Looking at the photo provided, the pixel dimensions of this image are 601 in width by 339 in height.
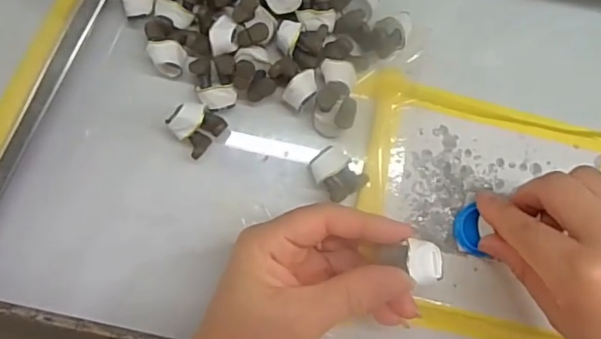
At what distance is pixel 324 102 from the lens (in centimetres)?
29.2

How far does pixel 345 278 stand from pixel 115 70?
167 mm

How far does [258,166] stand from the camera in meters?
0.308

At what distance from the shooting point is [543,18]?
0.327 m

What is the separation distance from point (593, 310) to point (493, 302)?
0.269ft

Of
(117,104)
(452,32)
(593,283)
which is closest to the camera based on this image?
(593,283)

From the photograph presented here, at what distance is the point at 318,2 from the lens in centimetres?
29.9

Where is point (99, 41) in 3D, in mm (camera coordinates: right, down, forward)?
(-109, -70, 296)

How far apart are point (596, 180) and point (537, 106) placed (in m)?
0.076

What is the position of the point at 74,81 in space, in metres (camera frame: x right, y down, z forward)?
(-0.120, -0.047, 0.290)

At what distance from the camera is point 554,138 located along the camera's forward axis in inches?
12.50

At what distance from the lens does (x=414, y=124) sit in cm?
31.4

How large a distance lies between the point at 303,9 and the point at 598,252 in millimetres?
193

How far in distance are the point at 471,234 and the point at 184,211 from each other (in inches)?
6.31

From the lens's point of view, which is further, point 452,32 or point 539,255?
point 452,32

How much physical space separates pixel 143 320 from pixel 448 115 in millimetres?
206

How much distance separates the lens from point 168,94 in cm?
30.2

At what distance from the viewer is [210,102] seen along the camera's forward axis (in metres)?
0.298

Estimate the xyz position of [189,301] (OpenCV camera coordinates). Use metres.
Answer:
(-0.061, 0.073, 0.299)

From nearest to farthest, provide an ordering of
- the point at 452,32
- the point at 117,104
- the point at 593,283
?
the point at 593,283, the point at 117,104, the point at 452,32

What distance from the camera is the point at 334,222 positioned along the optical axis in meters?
0.252

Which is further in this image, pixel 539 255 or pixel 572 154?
pixel 572 154
